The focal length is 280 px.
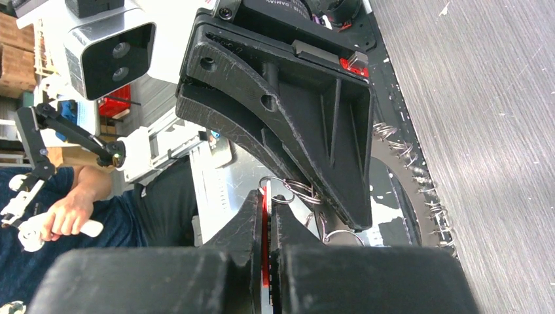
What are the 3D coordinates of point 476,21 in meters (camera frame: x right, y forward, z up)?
(0.311, 0.430, 0.214)

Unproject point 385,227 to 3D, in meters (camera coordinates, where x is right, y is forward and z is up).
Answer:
(0.195, 0.494, -0.117)

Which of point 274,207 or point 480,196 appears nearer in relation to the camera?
point 274,207

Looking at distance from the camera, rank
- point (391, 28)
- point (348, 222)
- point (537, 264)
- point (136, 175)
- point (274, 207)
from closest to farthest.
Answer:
1. point (274, 207)
2. point (348, 222)
3. point (537, 264)
4. point (391, 28)
5. point (136, 175)

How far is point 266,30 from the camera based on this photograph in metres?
0.140

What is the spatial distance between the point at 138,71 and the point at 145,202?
987 mm

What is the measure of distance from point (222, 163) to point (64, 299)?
0.728 m

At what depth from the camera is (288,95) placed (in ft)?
0.473

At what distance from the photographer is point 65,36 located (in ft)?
0.378

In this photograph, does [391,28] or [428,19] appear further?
[391,28]

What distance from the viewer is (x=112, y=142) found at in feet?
3.006

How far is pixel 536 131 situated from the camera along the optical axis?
1.254 ft

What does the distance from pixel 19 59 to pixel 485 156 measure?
398.2cm

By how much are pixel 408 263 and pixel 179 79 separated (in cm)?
15.8

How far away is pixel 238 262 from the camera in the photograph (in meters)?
0.043

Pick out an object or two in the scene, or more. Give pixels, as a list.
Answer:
- red-headed key [264, 243]

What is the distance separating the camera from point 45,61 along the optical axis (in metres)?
2.687

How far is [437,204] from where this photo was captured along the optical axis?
1.475ft
